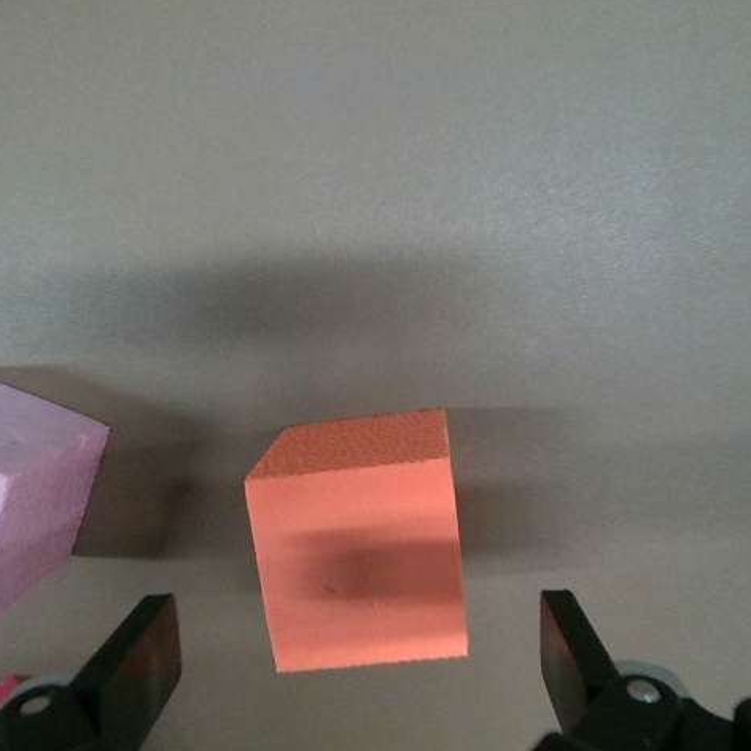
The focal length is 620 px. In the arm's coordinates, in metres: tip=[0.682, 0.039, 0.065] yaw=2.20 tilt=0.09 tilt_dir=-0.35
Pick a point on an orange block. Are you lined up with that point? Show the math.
Orange block: pixel (350, 500)
Going straight down, the gripper lands at: (367, 574)
Gap right in the picture ~ -0.004 m
Gap up in the picture ~ 0.023 m
Picture right, in the arm's axes = (cos(yaw), sin(yaw)) = (cos(2.20), sin(2.20)) = (-0.589, 0.808)
Picture up, in the arm's axes = (-sin(yaw), cos(yaw)) = (-0.808, -0.589)
Move = gap right * picture right + gap up * picture up = -0.004 * (-0.589, 0.808) + 0.023 * (-0.808, -0.589) = (-0.016, -0.017) m
Goal = tip + move = (0.682, 0.039) + (-0.016, -0.017) = (0.666, 0.022) m
Length of the move = sqrt((-0.016)**2 + (-0.017)**2) = 0.023 m
Lined up (within 0.02 m)? 0.023 >= 0.02, so no
